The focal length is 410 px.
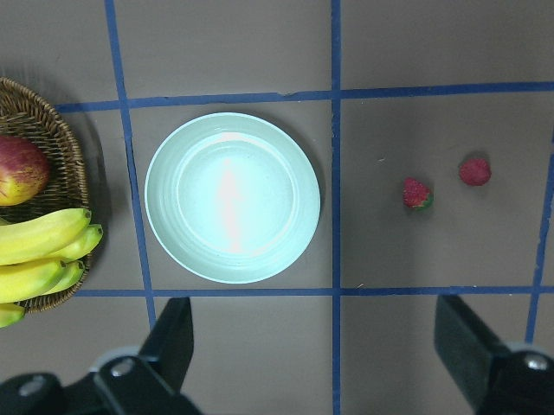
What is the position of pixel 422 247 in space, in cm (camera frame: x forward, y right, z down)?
(48.1, 16.5, 4.9)

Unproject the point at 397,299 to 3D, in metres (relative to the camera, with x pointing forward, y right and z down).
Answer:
(0.500, 0.140, 0.115)

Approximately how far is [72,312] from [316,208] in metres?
0.353

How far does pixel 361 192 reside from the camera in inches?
18.39

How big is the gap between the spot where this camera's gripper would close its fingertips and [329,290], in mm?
352

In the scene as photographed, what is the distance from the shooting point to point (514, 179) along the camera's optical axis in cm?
45.3

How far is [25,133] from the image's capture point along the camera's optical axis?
0.459m

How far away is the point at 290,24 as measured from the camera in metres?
0.424

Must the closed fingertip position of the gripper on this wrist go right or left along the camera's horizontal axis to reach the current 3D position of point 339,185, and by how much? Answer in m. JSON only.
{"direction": "right", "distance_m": 0.053}

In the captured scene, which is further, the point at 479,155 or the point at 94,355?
the point at 94,355

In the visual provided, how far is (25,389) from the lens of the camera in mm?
90

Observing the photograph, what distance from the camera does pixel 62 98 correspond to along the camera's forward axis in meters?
0.458

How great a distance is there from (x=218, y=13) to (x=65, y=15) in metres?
0.167

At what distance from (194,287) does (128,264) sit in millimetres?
87

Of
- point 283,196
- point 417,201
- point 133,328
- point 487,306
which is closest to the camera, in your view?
point 417,201

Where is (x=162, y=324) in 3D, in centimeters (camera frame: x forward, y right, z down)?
(12.2, -3.7, 3.6)

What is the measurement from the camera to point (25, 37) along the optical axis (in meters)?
0.443

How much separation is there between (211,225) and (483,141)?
320mm

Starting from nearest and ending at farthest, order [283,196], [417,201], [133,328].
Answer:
[417,201], [283,196], [133,328]

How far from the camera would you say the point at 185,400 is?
0.081 metres

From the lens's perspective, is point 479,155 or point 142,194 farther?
point 142,194

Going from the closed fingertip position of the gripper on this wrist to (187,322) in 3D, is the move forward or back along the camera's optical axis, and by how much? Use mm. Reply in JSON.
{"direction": "back", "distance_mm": 22}

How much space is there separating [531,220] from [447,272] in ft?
0.365

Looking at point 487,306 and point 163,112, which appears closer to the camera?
point 163,112

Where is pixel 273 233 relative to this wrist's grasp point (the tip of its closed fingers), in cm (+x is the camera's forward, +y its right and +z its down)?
(31.7, -2.4, -0.6)

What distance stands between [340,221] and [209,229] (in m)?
0.155

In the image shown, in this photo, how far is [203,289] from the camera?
0.512 metres
